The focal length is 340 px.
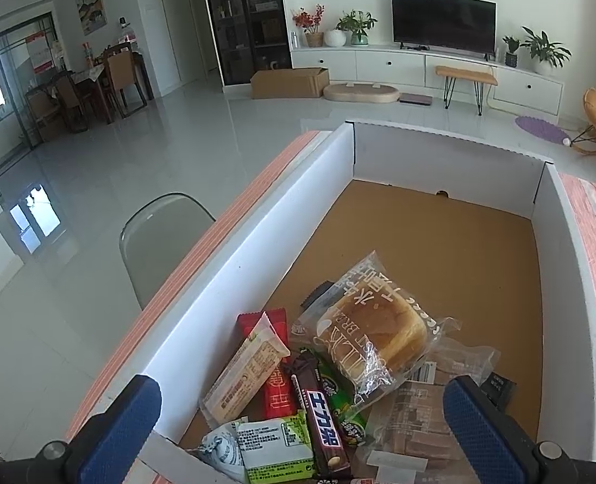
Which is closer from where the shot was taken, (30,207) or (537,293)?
(537,293)

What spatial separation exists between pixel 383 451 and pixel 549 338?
206mm

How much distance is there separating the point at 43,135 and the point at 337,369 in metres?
5.01

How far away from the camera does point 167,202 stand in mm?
830

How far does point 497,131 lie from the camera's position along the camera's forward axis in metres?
1.96

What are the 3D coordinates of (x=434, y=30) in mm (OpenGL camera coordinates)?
(1115, 1814, -2228)

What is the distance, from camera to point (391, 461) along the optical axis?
7.89 inches

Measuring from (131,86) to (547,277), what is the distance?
4.41 m

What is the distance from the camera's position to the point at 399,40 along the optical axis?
7.954 feet

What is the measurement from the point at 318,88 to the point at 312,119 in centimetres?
50.0

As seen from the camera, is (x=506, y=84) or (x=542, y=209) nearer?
(x=542, y=209)

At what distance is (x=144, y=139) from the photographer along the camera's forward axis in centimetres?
261.9

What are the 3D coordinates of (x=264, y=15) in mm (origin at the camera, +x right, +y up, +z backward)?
(-308, 2150, -2617)

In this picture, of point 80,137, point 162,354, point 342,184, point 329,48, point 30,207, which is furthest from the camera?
point 80,137

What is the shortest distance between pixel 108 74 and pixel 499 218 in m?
4.03

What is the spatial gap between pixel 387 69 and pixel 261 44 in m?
1.22

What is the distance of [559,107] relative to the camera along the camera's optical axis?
1.98m

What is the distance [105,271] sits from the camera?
1.36m

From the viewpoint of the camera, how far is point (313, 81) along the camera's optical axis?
2.56 meters

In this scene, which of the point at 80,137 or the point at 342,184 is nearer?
the point at 342,184

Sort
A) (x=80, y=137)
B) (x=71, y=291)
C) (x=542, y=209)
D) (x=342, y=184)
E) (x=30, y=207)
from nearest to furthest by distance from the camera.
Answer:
(x=542, y=209)
(x=342, y=184)
(x=71, y=291)
(x=30, y=207)
(x=80, y=137)

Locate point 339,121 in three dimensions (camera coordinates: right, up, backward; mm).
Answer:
(287, 843, -2224)

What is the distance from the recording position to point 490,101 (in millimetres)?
2269
